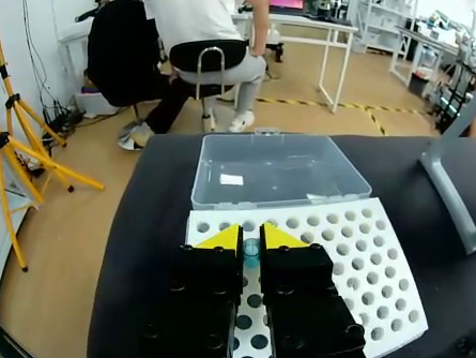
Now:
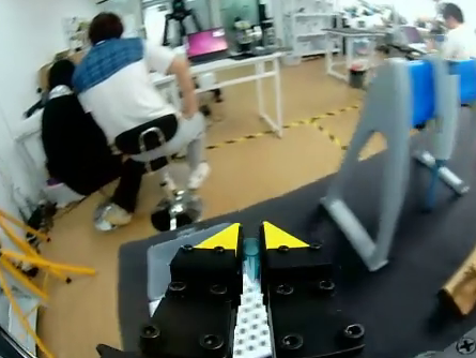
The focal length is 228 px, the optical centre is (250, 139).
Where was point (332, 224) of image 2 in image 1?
[430, 185]
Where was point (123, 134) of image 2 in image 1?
[184, 45]
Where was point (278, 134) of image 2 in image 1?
[332, 109]
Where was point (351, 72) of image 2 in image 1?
[413, 77]
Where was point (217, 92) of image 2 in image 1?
[279, 52]
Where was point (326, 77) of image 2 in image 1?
[388, 74]
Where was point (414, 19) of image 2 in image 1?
out of view
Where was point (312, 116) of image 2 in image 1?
[368, 104]
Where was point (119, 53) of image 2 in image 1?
out of view
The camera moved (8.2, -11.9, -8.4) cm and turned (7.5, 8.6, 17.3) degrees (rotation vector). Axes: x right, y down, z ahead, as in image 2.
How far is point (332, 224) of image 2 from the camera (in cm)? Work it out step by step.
Match in image 1: (430, 185)
Lens distortion: too large to triangulate
Depth ≈ 34.7 cm
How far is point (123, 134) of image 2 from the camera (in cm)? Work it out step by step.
Match in image 1: (184, 45)
Lens distortion: too large to triangulate
Depth ≈ 84.3 cm
